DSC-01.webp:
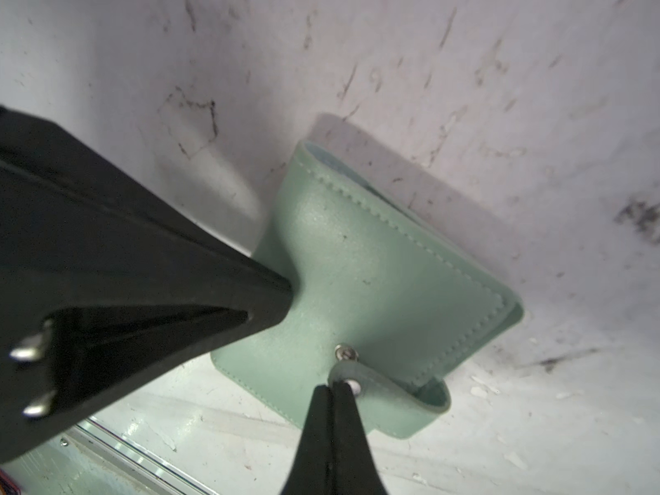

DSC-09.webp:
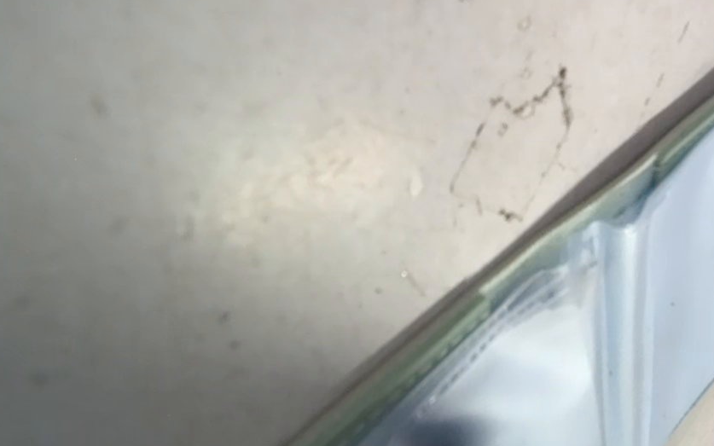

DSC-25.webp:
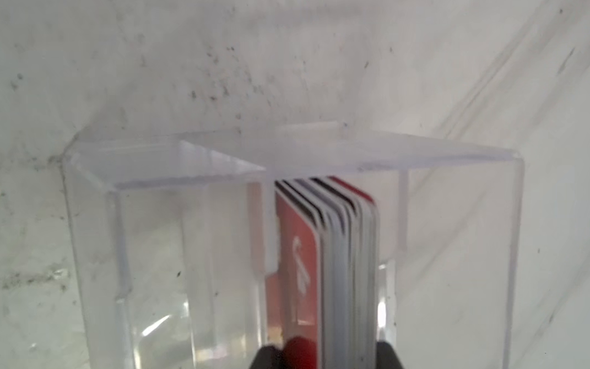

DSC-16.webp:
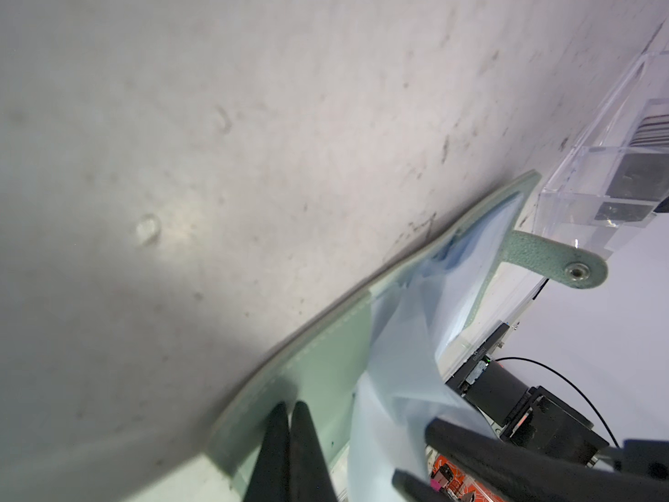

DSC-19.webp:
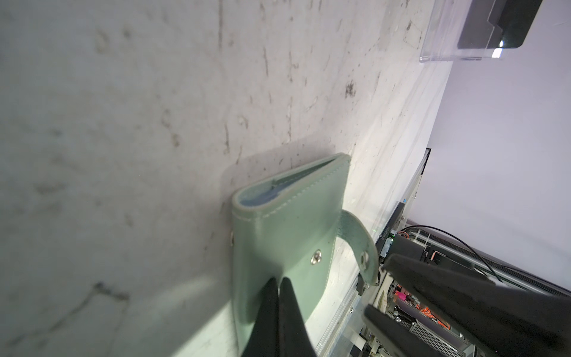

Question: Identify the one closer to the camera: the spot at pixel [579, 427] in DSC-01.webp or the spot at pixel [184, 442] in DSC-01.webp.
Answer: The spot at pixel [579, 427] in DSC-01.webp.

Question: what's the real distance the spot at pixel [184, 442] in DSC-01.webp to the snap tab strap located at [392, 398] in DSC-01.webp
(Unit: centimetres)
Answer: 19.4cm.

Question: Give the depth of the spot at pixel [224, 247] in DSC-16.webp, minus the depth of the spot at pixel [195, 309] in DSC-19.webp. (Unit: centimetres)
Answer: -2.1cm.

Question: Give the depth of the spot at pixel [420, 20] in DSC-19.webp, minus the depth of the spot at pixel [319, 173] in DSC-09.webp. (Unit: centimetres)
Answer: 7.7cm.

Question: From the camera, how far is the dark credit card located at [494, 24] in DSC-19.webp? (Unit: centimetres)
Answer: 19.0cm.

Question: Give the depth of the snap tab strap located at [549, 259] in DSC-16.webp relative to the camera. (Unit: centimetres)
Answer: 17.5cm.

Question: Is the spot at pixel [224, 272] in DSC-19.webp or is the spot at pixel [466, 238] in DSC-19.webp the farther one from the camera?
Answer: The spot at pixel [466, 238] in DSC-19.webp.

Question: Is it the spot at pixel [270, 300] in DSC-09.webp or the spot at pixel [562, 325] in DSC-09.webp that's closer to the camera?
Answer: The spot at pixel [270, 300] in DSC-09.webp.

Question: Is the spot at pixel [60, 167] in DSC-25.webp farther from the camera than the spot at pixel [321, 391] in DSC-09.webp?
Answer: Yes.

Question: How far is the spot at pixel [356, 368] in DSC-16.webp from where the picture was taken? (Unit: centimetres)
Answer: 11.7cm.

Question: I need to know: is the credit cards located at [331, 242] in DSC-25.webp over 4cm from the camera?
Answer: Yes.

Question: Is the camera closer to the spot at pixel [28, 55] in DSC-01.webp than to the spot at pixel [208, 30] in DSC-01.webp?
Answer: No.

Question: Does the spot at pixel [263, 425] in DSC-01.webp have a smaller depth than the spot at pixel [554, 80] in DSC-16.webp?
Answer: No.

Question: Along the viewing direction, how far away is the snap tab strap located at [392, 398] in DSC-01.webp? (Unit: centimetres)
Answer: 9.7cm.

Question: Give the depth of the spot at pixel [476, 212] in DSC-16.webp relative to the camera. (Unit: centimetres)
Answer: 11.7cm.

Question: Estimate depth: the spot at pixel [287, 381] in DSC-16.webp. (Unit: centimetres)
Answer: 8.0cm.

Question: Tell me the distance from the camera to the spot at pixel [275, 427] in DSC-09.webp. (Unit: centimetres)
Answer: 7.4cm.

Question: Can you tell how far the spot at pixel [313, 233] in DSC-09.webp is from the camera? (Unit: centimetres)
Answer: 6.4cm.

